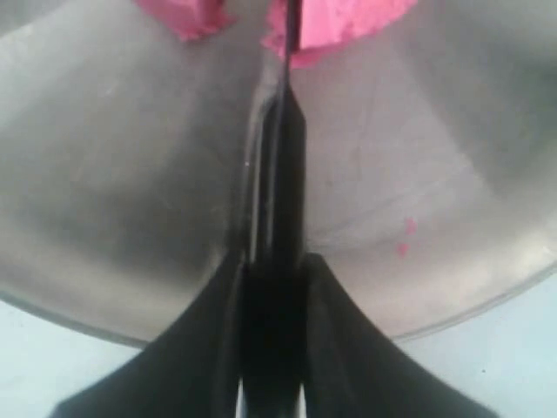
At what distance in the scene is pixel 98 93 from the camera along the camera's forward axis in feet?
0.385

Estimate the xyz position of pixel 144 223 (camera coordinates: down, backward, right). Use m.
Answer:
(0.010, -0.127, -0.039)

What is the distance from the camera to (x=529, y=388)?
0.517ft

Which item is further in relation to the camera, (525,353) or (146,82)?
(525,353)

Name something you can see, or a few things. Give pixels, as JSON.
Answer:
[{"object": "black knife", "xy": [284, 165]}]

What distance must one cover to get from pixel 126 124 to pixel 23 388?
0.091 metres

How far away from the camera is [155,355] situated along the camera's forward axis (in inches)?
2.86

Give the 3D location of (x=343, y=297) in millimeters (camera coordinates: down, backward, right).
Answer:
(23, -93, 14)

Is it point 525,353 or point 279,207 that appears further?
point 525,353

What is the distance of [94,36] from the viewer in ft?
0.373

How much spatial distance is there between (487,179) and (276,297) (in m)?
0.079

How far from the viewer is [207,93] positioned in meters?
0.121

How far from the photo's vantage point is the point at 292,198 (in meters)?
0.111

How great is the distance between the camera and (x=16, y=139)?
11.7 centimetres

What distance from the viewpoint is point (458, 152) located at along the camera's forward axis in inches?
5.29

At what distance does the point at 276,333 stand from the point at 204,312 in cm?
2.5
